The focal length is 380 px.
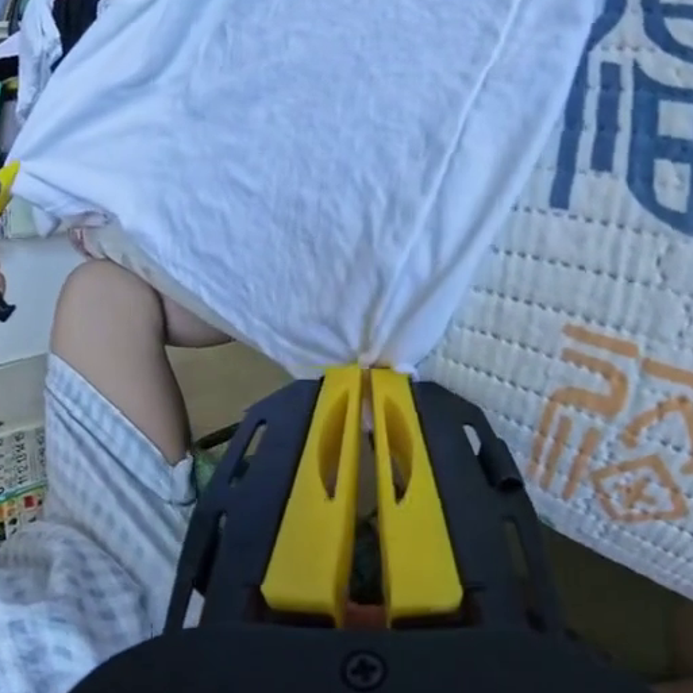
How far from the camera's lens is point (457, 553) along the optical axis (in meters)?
0.062

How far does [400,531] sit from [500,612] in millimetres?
24

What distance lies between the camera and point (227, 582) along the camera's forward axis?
59mm

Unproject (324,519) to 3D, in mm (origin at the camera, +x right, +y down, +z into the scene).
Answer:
(-5, 34, 71)

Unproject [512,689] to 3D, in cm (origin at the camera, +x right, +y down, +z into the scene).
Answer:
(2.2, 4.7, 3.6)

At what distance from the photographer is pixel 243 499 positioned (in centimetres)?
7.6

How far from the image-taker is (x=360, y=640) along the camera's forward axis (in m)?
0.045

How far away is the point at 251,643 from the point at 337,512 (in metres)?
0.033

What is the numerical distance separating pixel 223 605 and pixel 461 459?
5.9cm

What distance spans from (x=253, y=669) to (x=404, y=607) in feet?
0.090

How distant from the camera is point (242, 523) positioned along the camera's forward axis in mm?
70

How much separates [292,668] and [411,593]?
2.5cm

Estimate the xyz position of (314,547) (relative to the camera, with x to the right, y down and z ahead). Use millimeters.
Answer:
(-7, 38, 66)

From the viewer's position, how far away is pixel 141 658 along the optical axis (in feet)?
0.136

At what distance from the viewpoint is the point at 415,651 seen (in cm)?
4.2

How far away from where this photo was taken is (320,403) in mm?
104

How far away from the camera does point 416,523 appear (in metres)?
0.069
